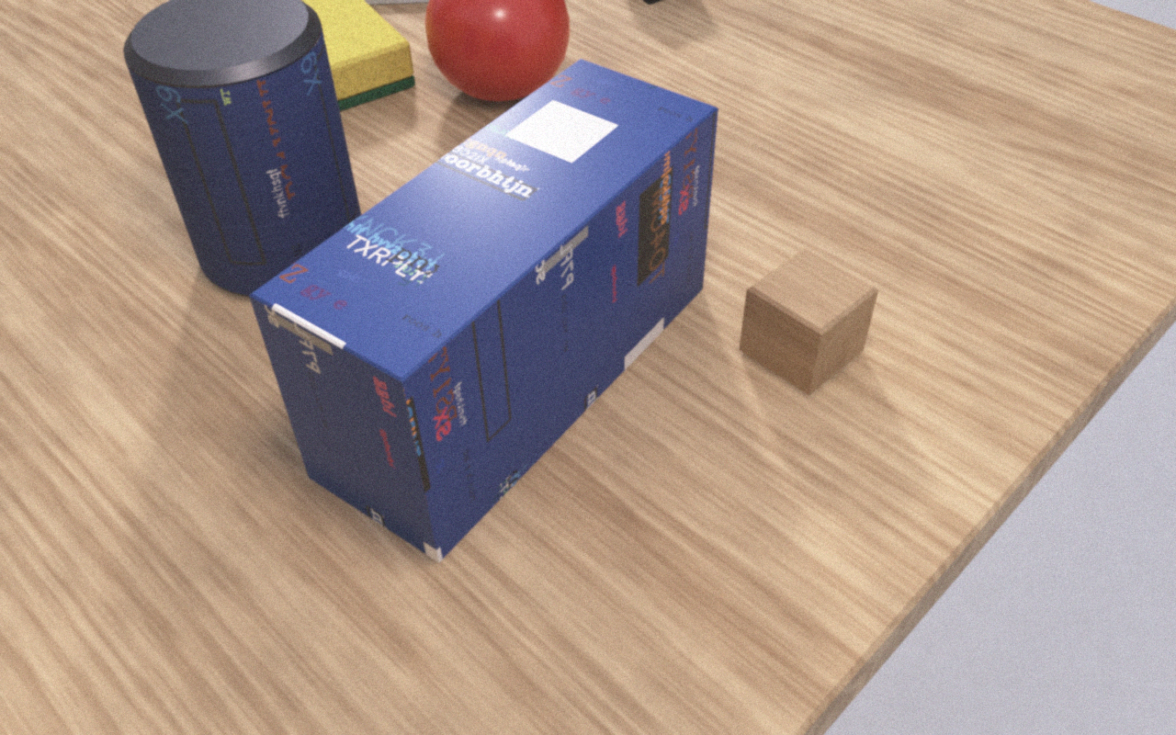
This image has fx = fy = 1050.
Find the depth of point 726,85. 0.571 m.
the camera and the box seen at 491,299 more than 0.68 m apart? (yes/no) No.
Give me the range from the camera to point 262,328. 0.328 m.
